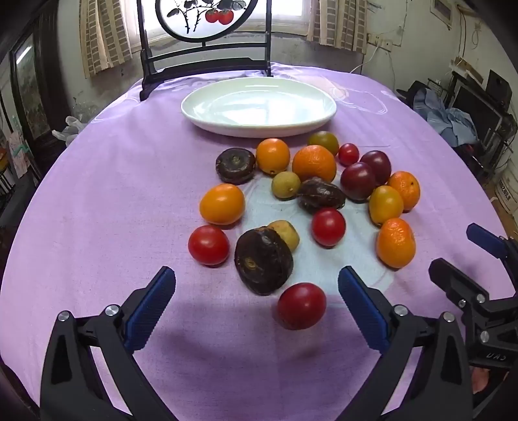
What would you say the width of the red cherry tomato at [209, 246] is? 0.031 m
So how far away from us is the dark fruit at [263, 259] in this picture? 0.119 m
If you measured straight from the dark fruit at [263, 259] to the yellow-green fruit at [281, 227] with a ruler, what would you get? 0.036 m
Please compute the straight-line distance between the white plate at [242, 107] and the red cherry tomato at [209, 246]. 0.275 m
